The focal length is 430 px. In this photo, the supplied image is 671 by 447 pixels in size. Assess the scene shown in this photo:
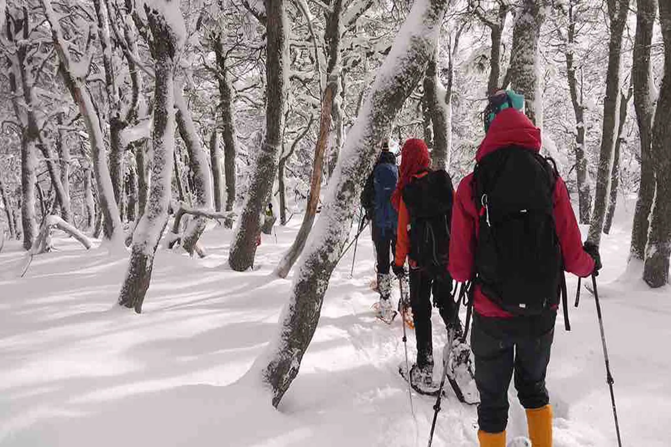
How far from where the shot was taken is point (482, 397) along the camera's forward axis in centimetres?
267

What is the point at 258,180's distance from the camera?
6.92 metres

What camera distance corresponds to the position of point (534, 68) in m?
5.85

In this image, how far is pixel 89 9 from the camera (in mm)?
11062

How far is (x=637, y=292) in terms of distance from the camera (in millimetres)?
6527

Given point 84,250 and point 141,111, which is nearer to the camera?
point 84,250

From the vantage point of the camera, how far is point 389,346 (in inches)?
197

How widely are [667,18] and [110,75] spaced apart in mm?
11393

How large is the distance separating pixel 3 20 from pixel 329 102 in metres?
5.40

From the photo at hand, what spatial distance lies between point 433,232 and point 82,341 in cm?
305

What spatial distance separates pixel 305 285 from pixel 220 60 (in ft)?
35.6

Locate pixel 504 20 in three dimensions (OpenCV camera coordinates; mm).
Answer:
(3955, -4749, 10141)

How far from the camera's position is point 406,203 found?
12.8 feet

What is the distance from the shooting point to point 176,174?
2114 centimetres

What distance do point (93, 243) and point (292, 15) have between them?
23.9 ft

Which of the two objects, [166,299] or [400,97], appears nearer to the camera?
[400,97]

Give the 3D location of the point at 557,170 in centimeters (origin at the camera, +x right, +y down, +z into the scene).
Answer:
(136, -33, 266)

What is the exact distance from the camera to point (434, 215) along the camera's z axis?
3840mm

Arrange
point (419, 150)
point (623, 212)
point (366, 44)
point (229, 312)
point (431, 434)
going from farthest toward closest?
point (623, 212) → point (366, 44) → point (229, 312) → point (419, 150) → point (431, 434)

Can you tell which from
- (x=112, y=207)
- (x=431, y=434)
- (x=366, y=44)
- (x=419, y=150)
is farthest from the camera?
(x=366, y=44)

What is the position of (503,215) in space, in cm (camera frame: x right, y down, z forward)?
(92, -4, 237)

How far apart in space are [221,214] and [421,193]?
368 centimetres
